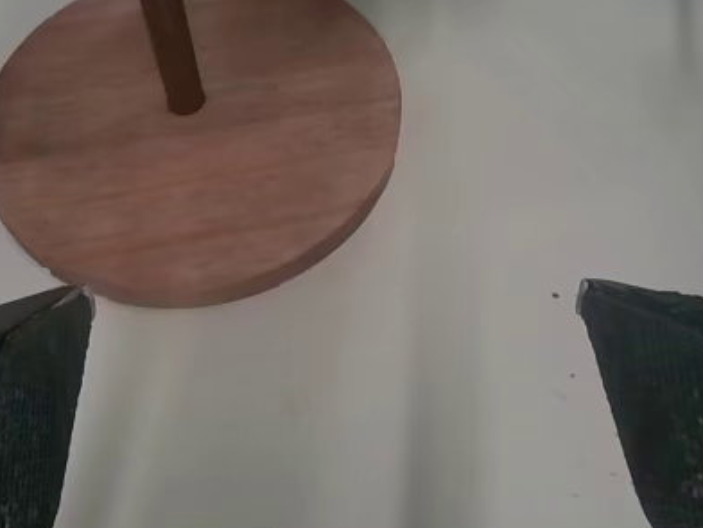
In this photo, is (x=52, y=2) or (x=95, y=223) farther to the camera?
(x=52, y=2)

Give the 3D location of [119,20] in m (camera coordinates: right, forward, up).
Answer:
(-0.086, 0.253, 0.090)

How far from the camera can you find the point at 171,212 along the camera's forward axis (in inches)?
8.35

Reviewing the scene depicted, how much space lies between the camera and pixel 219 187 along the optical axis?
216 mm

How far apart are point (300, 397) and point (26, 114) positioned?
5.34 inches

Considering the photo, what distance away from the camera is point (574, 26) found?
0.868 ft

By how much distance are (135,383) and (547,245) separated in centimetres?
12.8

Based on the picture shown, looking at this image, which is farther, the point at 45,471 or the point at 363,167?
the point at 363,167

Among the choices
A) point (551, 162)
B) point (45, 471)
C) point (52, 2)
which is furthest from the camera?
point (52, 2)

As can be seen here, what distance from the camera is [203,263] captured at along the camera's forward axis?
0.204 m

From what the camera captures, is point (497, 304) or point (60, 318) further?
point (497, 304)

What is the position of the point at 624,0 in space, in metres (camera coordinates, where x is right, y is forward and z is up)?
(0.101, 0.270, 0.098)

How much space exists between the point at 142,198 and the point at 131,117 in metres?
0.034

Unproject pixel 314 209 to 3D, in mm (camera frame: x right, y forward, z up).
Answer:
(-11, 212, 16)

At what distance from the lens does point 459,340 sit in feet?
0.671

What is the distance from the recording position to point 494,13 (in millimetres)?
269

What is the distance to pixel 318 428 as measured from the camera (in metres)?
0.192

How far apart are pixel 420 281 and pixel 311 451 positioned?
0.196ft

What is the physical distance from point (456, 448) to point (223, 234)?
8.8 cm

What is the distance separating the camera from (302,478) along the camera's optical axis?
18.6 centimetres

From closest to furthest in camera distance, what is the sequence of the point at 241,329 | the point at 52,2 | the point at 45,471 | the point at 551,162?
the point at 45,471 < the point at 241,329 < the point at 551,162 < the point at 52,2

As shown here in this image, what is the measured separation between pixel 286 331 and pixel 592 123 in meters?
0.124

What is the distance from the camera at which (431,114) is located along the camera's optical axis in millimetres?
245
